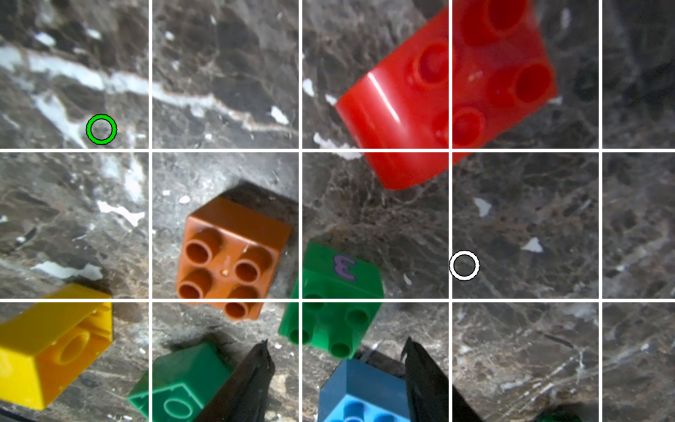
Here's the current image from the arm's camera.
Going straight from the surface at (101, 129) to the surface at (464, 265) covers 148 mm.
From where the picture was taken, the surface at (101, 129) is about 85 mm away.
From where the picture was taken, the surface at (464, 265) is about 100 mm away.
